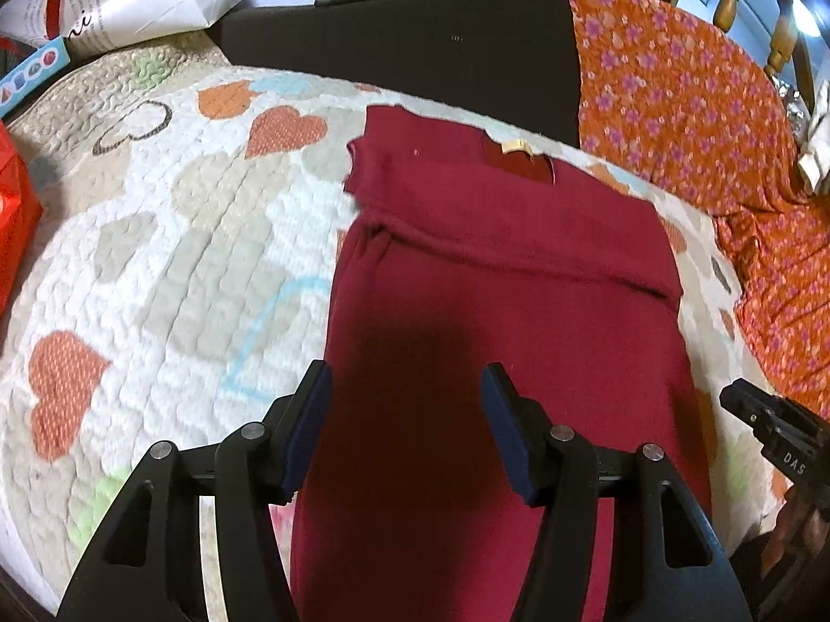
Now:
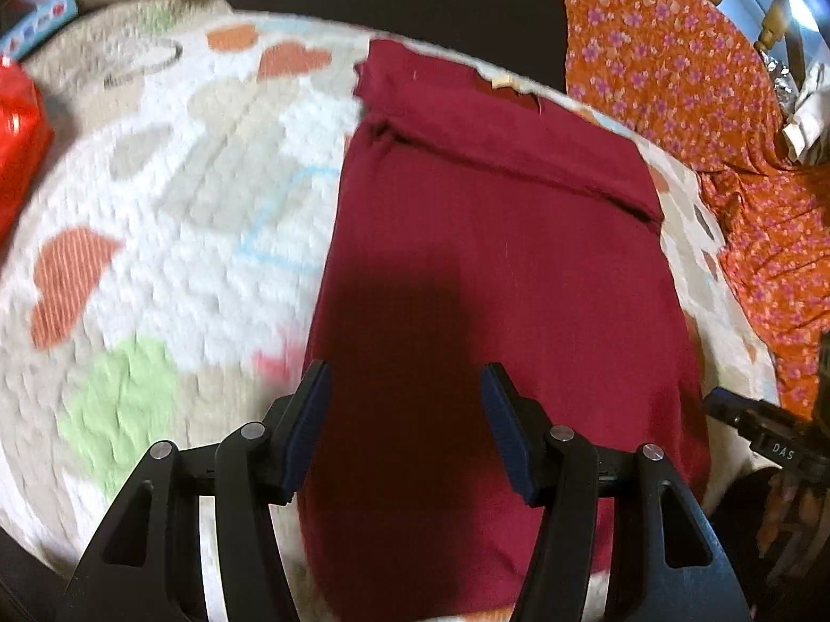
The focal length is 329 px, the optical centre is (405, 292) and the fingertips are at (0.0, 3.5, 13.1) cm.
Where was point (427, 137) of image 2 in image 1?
[428, 235]
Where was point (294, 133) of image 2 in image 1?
[282, 229]
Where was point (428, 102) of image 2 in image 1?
[429, 186]
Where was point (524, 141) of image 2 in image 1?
[534, 227]
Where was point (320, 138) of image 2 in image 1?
[311, 236]
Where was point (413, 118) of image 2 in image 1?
[412, 211]
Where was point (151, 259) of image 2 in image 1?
[138, 382]
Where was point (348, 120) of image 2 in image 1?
[341, 213]
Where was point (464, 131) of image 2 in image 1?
[469, 222]
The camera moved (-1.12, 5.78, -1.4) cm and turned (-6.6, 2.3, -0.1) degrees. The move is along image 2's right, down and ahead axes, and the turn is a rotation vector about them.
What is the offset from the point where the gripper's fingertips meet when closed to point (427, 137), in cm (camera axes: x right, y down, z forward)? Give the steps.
In image 1: (428, 235)
Lens distortion: too large to triangulate
Estimated depth ~ 24.6 cm
Right of the camera ~ 1.8 cm
Down from the camera ~ -12.7 cm
Offset = (right, down, depth) - fingertips = (1.8, -12.7, 24.6) - (0.0, 3.5, 13.1) = (1.8, -16.2, 11.5) cm
Between the fingers? no
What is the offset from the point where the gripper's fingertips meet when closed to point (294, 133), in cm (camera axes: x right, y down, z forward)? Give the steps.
In image 1: (282, 229)
Lens distortion: too large to triangulate
Estimated depth ~ 24.0 cm
Right of the camera ~ -9.3 cm
Down from the camera ~ -13.3 cm
Offset = (right, down, depth) - fingertips = (-9.3, -13.3, 24.0) - (0.0, 3.5, 13.1) = (-9.3, -16.8, 10.9) cm
Between the fingers? no
